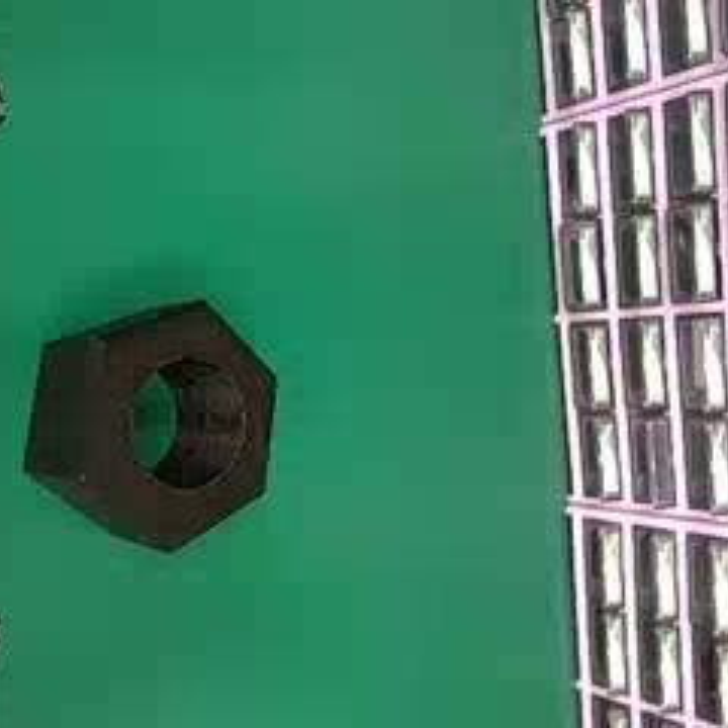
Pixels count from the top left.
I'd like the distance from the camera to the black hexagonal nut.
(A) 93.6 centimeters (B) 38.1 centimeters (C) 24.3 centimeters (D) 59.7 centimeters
C

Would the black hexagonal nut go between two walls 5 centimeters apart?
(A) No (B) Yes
A

